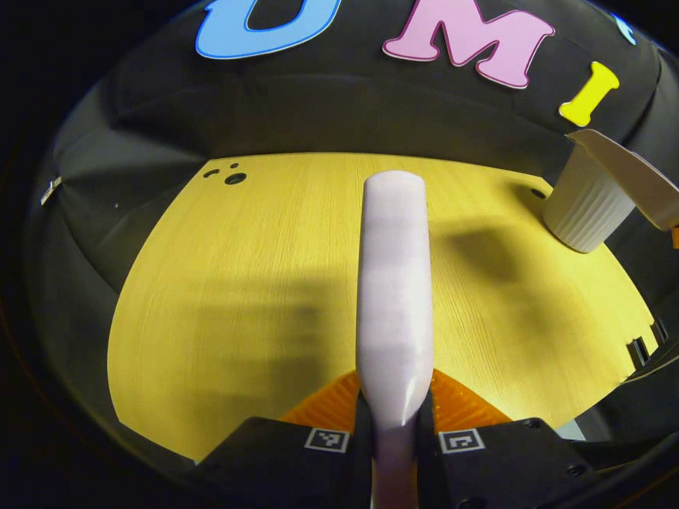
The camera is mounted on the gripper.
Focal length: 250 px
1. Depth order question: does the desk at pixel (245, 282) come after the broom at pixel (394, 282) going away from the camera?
yep
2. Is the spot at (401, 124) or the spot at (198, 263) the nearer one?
the spot at (198, 263)
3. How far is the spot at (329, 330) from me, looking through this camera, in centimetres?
roughly 29.2 cm
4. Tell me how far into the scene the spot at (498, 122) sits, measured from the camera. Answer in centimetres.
roughly 47.1 cm
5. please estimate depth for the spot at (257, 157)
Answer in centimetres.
roughly 61.8 cm
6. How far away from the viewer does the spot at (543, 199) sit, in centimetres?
roughly 52.6 cm
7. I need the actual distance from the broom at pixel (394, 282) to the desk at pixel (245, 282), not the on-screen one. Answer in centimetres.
roughly 28.2 cm
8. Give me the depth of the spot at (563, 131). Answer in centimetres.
roughly 42.3 cm
